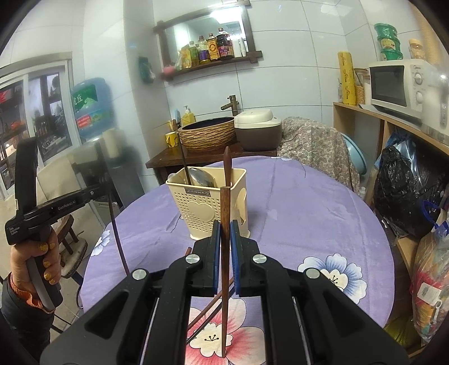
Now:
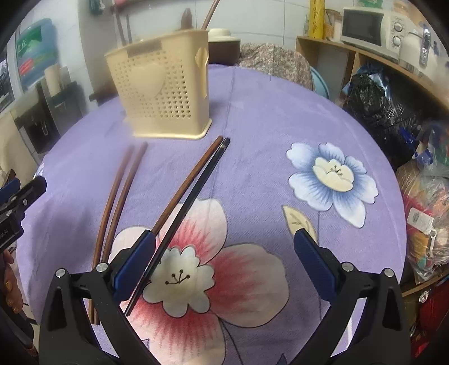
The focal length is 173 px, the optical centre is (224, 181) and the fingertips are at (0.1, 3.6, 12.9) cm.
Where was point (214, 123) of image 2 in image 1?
[251, 235]
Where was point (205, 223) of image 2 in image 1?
[233, 312]
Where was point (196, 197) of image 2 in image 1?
[230, 297]
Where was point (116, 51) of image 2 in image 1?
[177, 184]
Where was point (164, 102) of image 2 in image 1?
[214, 226]
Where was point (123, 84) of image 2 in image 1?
[183, 207]
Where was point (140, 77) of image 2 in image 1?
[195, 208]
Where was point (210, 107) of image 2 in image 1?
[249, 218]
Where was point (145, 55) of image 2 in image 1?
[198, 196]
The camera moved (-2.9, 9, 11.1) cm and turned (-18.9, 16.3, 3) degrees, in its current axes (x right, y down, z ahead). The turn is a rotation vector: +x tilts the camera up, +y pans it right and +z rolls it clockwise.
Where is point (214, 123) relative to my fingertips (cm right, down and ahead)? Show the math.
Match in image 1: (251, 235)
Lens distortion: too large to triangulate
Depth ≈ 27.0 cm
Right of the camera ≈ -1.7 cm
Down from the camera ≈ -9.4 cm
From the fingertips = (right, down, depth) - fingertips = (-1.7, -9.4, 27.0) - (0.1, 3.6, 12.9) = (-1.8, -13.0, 14.1) cm
Between the fingers? no
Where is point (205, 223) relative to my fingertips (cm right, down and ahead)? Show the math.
Match in image 1: (233, 312)
Lens distortion: too large to triangulate
Depth ≈ 15.8 cm
Right of the camera ≈ -1.8 cm
Down from the camera ≈ 4.0 cm
From the fingertips = (right, down, depth) - fingertips = (-1.8, 4.0, 15.8) - (0.1, 3.6, 12.9) = (-1.9, 0.4, 2.9) cm
Between the fingers? no
